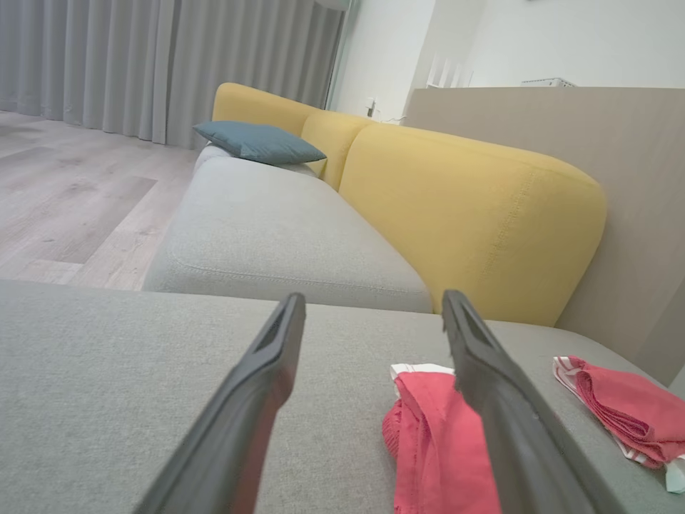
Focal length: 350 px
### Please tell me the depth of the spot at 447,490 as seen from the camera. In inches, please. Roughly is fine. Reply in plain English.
The range from the camera to the spot at 447,490 is 8 in.

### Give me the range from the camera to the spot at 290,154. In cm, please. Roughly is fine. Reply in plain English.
From the viewpoint of this photo, the spot at 290,154 is 173 cm away.

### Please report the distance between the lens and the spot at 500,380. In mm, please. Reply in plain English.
The estimated depth of the spot at 500,380 from the camera is 69 mm.

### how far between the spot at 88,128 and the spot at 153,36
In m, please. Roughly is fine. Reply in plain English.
The 3D distance between the spot at 88,128 and the spot at 153,36 comes to 0.98 m.

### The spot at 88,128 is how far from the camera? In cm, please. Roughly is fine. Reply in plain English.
In this image, the depth of the spot at 88,128 is roughly 322 cm.

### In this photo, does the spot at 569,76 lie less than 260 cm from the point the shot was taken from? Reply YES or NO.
YES

